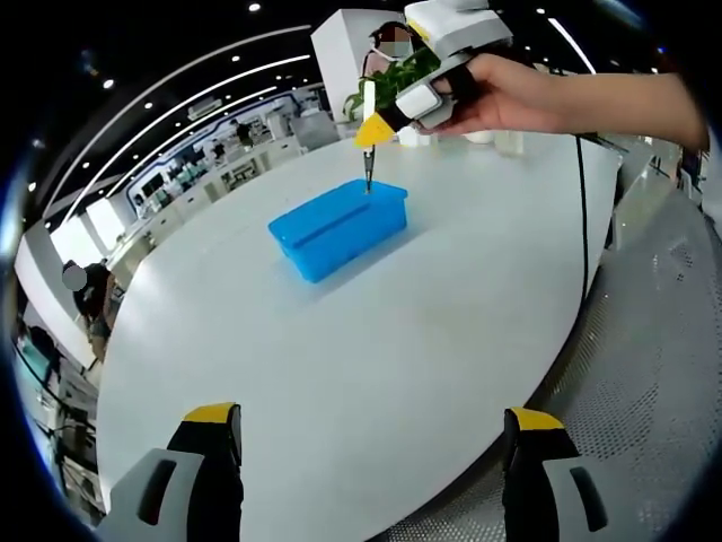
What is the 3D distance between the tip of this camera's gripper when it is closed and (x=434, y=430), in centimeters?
6.4

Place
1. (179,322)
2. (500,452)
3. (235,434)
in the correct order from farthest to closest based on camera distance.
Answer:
1. (179,322)
2. (500,452)
3. (235,434)

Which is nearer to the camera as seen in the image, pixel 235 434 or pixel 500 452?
pixel 235 434

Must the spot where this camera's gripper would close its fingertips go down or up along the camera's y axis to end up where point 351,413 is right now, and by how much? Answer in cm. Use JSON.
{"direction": "down", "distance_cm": 3.7}

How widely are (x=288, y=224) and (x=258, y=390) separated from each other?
23.4 cm

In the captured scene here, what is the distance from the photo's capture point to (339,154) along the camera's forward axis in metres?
0.764

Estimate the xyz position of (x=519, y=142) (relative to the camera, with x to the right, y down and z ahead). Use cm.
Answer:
(37.9, -38.6, 44.5)

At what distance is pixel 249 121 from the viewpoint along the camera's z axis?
335.9cm

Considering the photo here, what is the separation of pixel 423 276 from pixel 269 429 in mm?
215

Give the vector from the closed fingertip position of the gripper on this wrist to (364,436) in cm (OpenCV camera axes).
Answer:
(-1.0, 4.8, 3.7)

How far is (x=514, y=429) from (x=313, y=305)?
0.225m

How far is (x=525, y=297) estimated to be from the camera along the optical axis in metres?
0.202

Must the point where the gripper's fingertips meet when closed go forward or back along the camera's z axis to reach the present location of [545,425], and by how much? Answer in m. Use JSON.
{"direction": "back", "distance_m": 0.048}

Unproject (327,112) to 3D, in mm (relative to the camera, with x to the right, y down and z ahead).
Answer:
(-482, -1858, 1932)

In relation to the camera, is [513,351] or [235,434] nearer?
[235,434]

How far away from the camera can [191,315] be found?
11.87 inches

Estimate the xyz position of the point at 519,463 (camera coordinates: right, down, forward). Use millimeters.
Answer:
(49, 58, 53)

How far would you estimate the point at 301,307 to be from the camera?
0.257m

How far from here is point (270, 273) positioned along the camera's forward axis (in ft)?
1.046

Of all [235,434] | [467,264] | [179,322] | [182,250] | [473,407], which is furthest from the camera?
[182,250]

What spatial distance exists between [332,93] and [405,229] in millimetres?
3149

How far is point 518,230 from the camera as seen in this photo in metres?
0.273

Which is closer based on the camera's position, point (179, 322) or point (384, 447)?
point (384, 447)

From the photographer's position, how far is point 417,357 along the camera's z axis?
189mm

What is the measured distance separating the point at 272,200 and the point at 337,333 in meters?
0.497

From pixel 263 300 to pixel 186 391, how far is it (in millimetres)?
160

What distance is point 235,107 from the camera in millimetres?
3033
